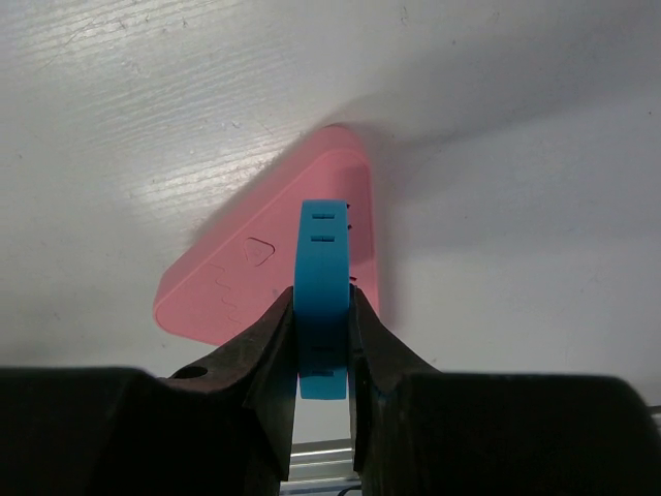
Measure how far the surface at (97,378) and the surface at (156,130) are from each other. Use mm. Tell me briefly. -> 194 mm
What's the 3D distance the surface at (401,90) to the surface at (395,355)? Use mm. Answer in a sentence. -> I get 138 mm.
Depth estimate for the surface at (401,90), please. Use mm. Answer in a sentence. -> The surface at (401,90) sits about 185 mm away.
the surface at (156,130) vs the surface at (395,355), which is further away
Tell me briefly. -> Looks like the surface at (156,130).
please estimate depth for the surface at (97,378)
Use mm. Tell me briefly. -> 34 mm, roughly.
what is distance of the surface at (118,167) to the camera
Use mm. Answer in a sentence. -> The surface at (118,167) sits about 214 mm away.
